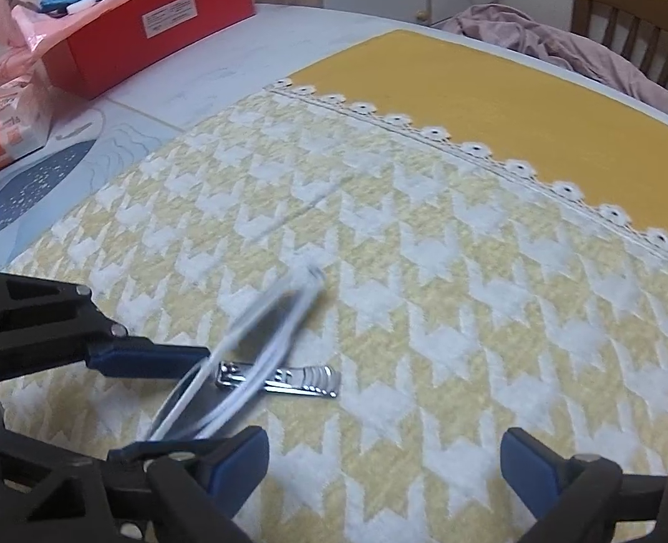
Estimate how far from the lens the spot at pixel (335, 317) is. [cm] Just the number. -> 22.9
Using depth, how far is the spot at pixel (289, 98) from the spot at pixel (261, 165) in cm? Just the number. -> 10.2
Camera-wise, the spot at pixel (70, 409) or the spot at pixel (599, 32), which is closer? -> spot at pixel (70, 409)
Quick one: the spot at pixel (289, 98) or the spot at pixel (512, 364), which is farther out from the camera? -> spot at pixel (289, 98)
Quick one: the spot at pixel (25, 179) or the spot at pixel (261, 165), which is farther out from the camera? -> spot at pixel (25, 179)
